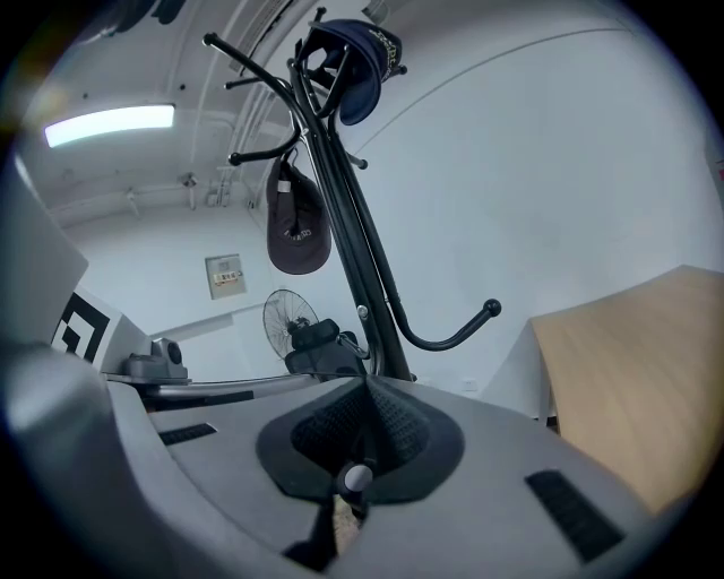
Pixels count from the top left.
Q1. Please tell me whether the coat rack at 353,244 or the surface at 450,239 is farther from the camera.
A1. The surface at 450,239 is further.

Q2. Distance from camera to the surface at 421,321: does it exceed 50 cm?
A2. Yep.

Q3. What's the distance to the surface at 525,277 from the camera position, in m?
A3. I'd say 0.668 m.

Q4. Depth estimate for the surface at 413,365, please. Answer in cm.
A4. The surface at 413,365 sits about 122.9 cm away.

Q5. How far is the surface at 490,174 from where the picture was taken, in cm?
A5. I'd say 66.0 cm.

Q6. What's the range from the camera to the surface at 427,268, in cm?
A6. I'd say 101.1 cm.

